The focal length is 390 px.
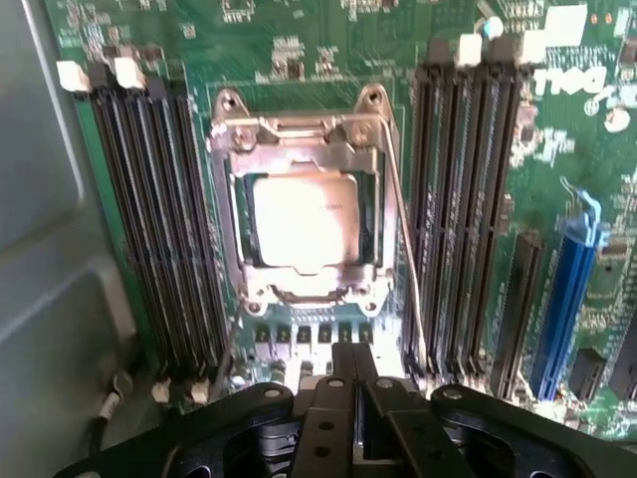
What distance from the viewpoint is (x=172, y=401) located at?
22.1 centimetres

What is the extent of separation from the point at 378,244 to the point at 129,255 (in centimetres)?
11.4

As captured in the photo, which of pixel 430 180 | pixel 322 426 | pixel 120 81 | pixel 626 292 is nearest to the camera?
pixel 322 426

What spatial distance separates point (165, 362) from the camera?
0.203 metres

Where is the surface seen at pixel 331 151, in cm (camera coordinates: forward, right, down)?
(15.0, 0.5, -3.5)

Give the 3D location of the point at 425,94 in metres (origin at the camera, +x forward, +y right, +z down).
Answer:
(0.143, 0.039, -0.055)

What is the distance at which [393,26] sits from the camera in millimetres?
137

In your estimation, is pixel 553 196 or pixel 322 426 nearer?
pixel 322 426

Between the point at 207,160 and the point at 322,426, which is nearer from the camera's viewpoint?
the point at 322,426

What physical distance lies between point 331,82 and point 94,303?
0.456 ft

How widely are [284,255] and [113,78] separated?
0.091 m

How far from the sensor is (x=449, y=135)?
0.490 ft

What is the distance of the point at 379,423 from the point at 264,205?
0.095 metres

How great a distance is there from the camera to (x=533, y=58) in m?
0.124

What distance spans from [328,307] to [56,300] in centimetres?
11.2

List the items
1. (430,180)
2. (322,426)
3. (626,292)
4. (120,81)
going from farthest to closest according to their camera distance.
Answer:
(626,292) > (430,180) > (120,81) > (322,426)

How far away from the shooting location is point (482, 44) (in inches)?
4.92

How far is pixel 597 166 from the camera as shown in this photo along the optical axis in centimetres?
15.4

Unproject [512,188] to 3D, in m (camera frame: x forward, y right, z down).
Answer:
(0.160, 0.080, -0.023)

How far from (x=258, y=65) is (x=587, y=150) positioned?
0.132 m

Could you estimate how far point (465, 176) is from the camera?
15.5 cm

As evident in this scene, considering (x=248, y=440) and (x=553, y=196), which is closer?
(x=248, y=440)

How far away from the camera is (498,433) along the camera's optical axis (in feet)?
0.290
